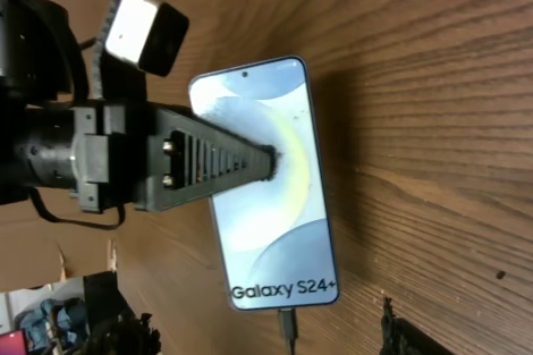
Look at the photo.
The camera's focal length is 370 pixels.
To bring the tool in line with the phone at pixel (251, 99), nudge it left.
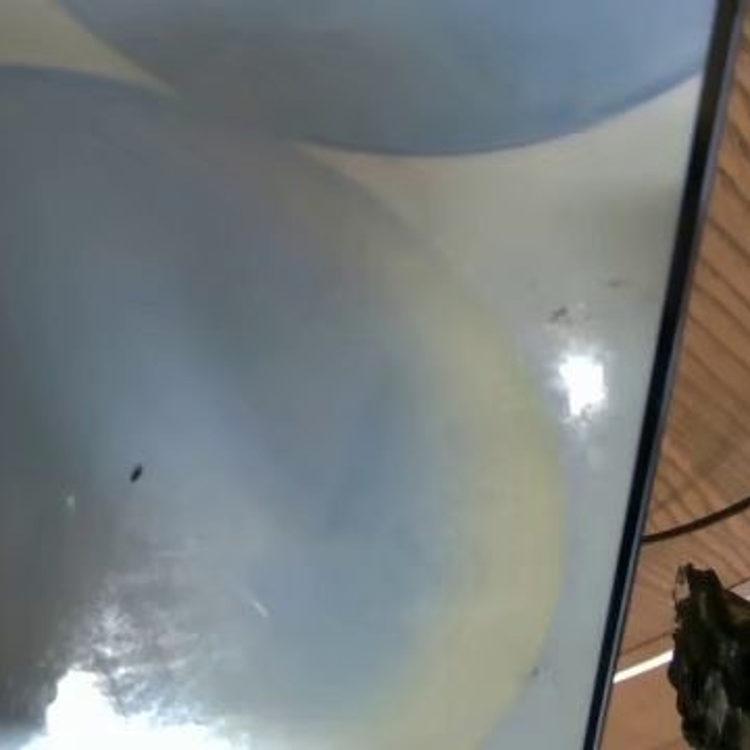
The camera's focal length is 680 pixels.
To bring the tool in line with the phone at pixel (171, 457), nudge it left.
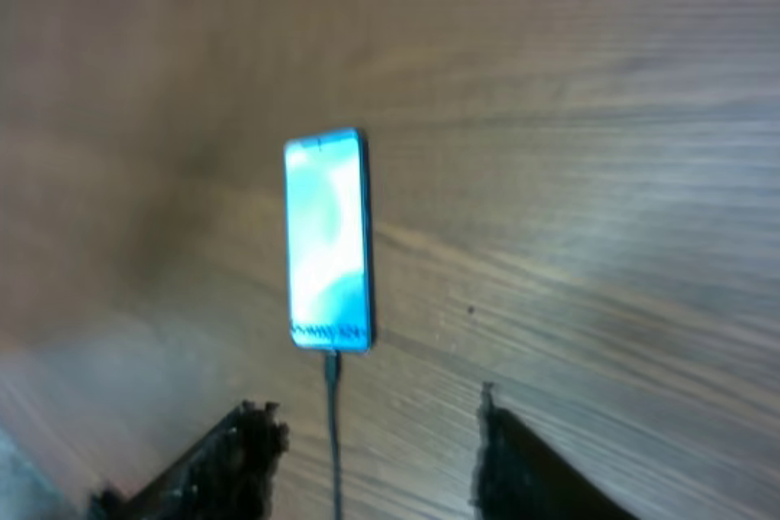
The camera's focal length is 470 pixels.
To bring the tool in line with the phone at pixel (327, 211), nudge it left.
